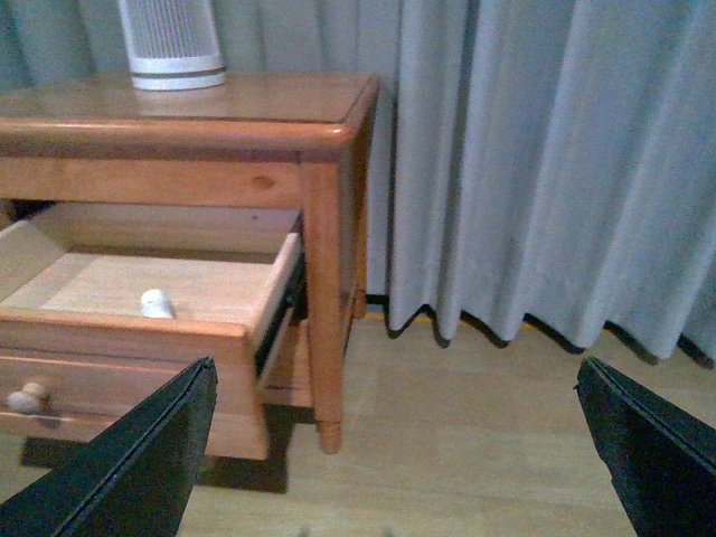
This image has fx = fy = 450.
I'm teleoperating. How do I nudge the gripper in its own frame to get to the round knob at (30, 399)? left: 10.8 in, down: 7.8 in and forward: 7.1 in
